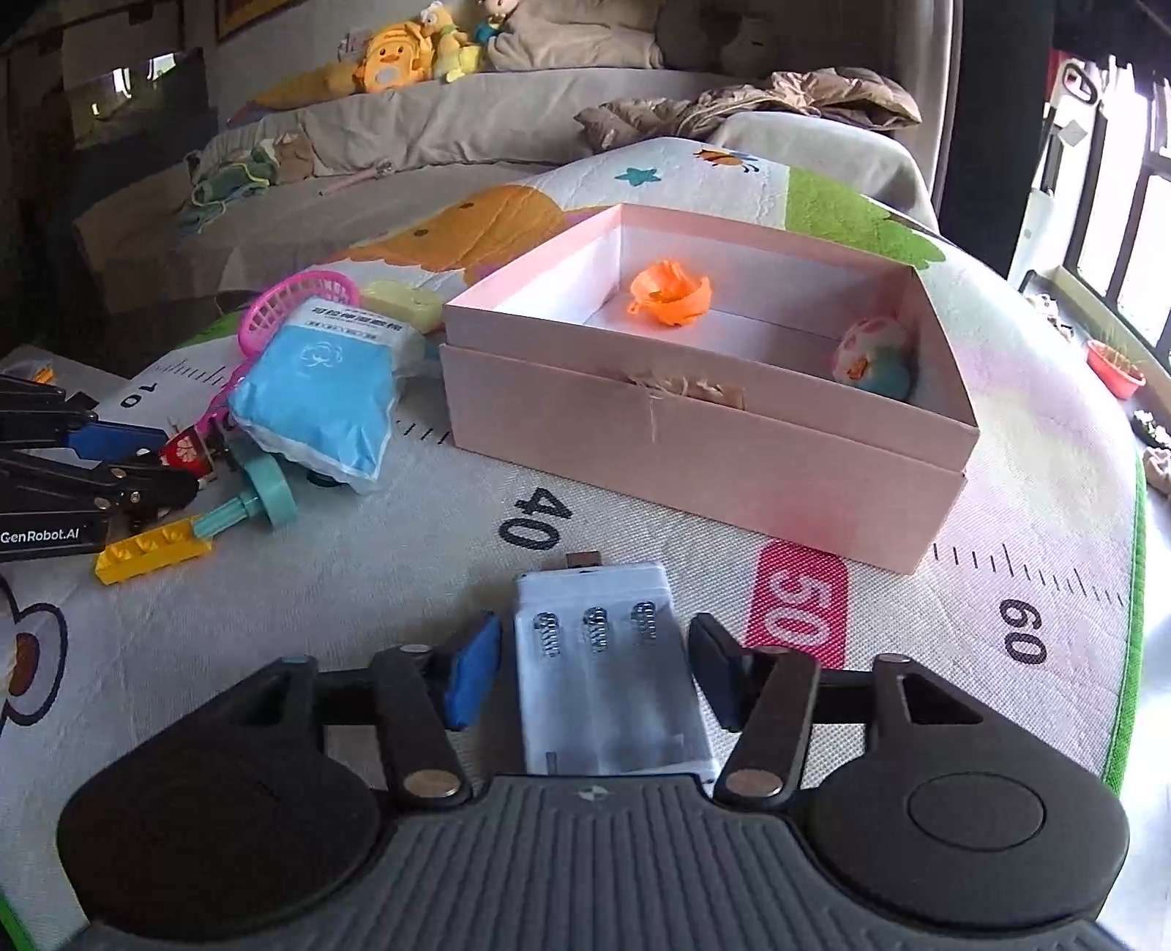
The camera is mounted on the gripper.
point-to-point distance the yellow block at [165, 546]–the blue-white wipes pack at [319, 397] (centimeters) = 9.5
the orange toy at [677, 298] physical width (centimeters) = 4.9
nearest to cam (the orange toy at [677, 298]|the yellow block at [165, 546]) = yellow block
